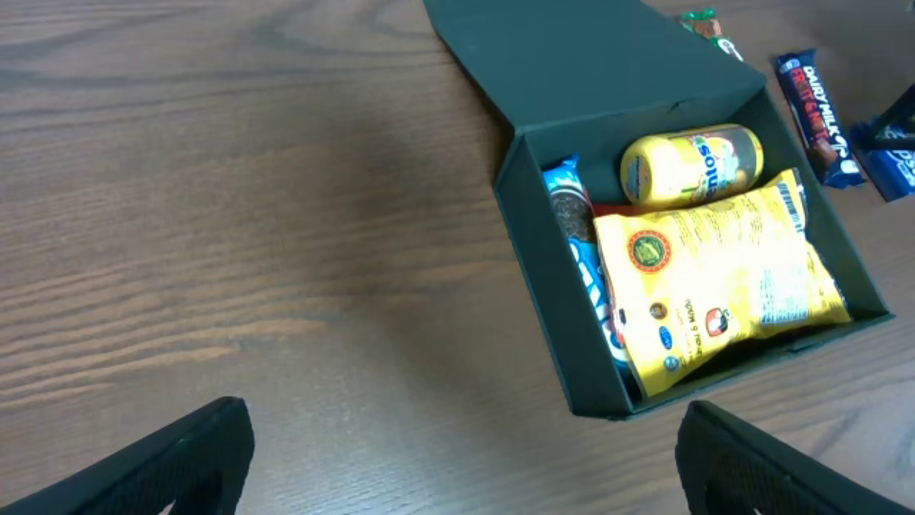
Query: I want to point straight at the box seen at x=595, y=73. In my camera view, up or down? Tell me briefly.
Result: Shift up, then it points at the box.
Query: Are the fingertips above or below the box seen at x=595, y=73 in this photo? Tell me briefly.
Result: The fingertips appear below the box seen at x=595, y=73 in the photo.
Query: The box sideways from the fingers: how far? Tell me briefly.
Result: Looks like 0.099 meters right.
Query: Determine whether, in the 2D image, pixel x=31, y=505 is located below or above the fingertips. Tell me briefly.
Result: Pixel x=31, y=505 appears below the fingertips in the 2D image.
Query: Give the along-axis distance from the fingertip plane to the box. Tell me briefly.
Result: Approximately 0.299 meters.
